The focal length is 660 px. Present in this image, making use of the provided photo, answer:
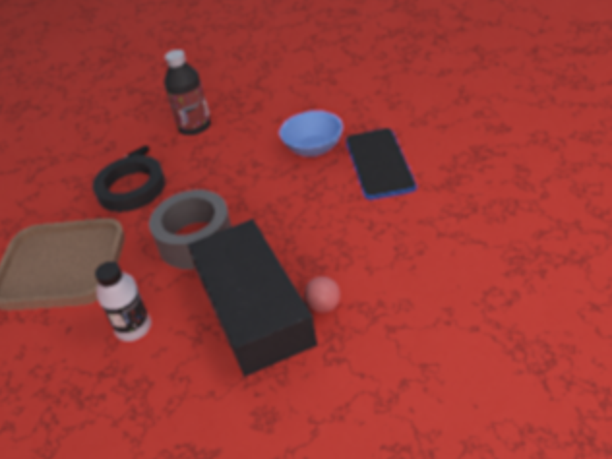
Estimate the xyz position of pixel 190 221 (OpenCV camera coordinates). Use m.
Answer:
(-0.169, -0.011, 0.953)

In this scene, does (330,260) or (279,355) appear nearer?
(279,355)

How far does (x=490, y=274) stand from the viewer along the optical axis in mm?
825

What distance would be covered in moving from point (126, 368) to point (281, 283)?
213mm

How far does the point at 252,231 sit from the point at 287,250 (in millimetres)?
69

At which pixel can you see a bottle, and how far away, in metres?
(186, 95), 1.067 metres

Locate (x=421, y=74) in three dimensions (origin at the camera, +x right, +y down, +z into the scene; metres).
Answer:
(0.200, -0.272, 1.168)

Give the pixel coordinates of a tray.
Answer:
(55, 264)

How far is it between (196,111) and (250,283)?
0.42 meters

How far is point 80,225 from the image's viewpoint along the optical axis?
96.5 centimetres

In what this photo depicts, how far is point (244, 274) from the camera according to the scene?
2.606 ft

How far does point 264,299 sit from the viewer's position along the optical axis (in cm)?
76.2

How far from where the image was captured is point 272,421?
713 millimetres

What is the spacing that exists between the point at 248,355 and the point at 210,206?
264 mm

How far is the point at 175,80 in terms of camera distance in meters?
1.05

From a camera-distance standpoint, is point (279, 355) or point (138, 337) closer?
point (279, 355)

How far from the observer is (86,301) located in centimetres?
86.1

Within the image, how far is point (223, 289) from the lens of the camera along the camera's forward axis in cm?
78.0
